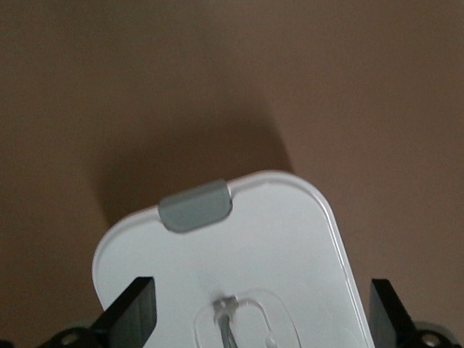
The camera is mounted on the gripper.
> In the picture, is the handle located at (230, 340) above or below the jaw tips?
below
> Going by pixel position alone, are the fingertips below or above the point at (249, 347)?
above
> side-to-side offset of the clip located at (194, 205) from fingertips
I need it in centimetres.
7.6 centimetres to the left
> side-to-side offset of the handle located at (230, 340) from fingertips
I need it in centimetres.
4.8 centimetres to the left
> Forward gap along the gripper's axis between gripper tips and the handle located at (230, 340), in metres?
0.200 metres
